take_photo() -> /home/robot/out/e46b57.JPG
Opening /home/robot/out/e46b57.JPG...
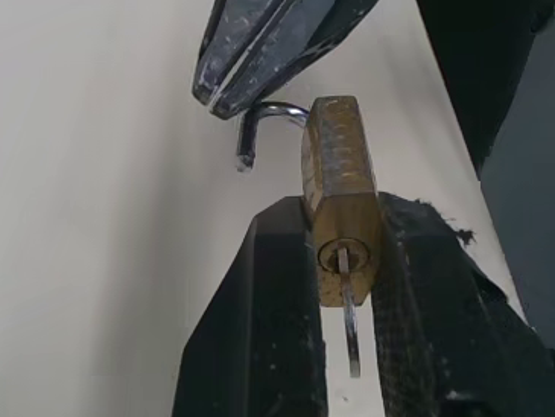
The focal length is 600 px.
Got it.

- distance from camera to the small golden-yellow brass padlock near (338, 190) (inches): 3.4
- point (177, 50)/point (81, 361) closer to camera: point (81, 361)
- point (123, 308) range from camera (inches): 8.5
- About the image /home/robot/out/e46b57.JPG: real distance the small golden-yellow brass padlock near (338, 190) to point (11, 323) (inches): 6.3
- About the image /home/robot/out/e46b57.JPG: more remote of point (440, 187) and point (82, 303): point (440, 187)
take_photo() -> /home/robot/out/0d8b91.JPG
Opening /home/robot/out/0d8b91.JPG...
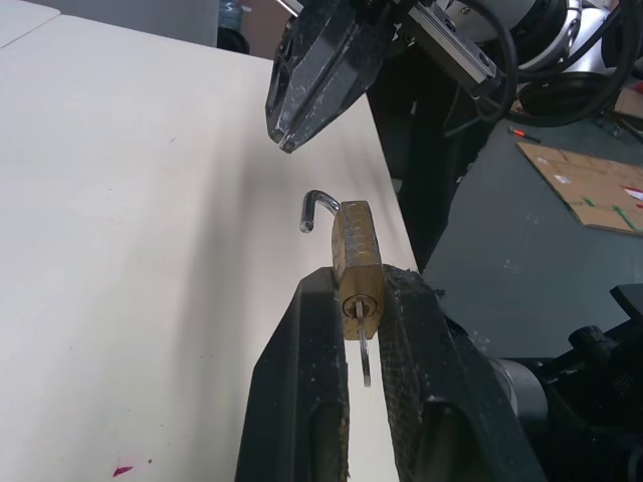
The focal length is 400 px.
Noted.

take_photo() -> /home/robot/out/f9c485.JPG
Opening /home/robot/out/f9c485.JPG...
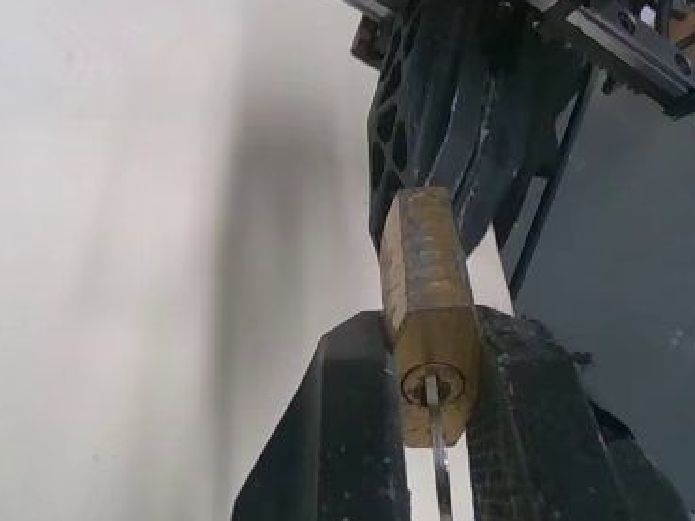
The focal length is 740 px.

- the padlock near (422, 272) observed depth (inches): 3.5
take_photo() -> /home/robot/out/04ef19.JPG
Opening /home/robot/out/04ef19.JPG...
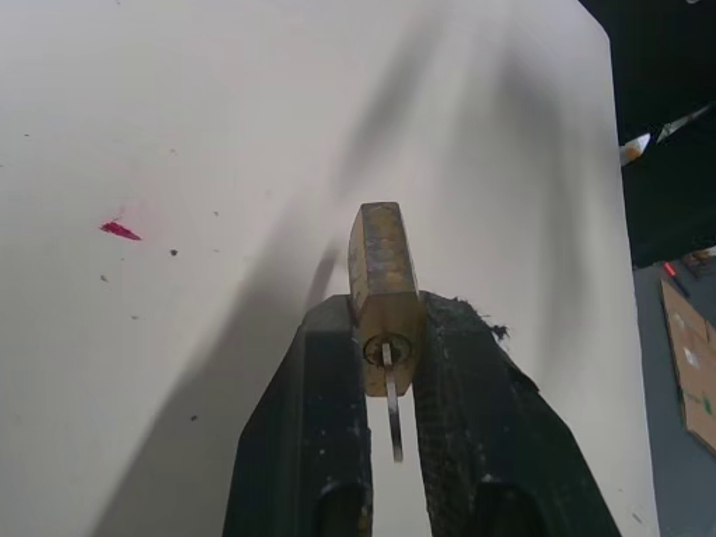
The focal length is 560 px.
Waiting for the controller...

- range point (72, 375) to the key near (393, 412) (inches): 2.1
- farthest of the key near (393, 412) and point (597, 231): point (597, 231)
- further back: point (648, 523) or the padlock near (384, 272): point (648, 523)
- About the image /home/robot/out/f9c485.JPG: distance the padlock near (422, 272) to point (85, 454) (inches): 5.7
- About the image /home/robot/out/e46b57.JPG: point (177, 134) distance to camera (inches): 11.1
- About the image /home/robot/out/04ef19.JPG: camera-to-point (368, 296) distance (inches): 3.3
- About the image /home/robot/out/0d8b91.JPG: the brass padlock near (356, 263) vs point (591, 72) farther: point (591, 72)
